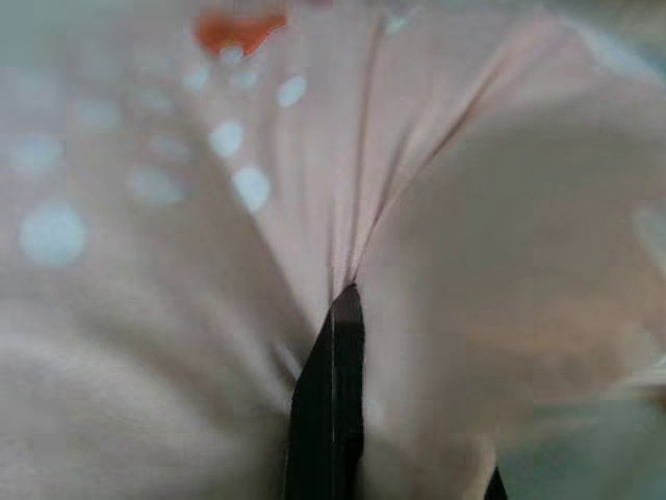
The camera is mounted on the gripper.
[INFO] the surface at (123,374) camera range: 0.07 metres
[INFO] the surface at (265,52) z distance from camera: 0.14 metres
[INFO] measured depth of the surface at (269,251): 0.10 metres
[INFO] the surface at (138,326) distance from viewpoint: 0.08 metres
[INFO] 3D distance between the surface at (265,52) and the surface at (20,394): 0.11 metres
